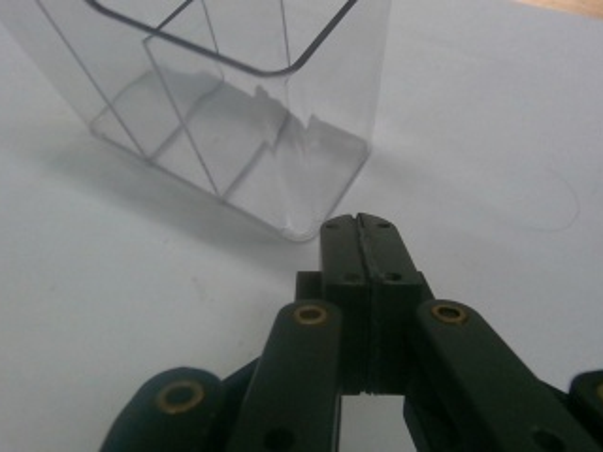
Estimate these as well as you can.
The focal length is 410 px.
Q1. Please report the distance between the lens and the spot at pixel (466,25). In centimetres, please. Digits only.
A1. 22.1

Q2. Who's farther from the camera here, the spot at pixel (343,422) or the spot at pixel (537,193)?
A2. spot at pixel (537,193)

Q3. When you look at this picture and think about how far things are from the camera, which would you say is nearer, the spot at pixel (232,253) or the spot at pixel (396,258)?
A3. spot at pixel (396,258)

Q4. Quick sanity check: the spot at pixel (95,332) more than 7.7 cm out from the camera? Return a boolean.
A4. True

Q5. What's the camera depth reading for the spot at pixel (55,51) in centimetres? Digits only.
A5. 14.4

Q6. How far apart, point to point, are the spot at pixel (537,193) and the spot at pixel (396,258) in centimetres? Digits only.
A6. 11.7

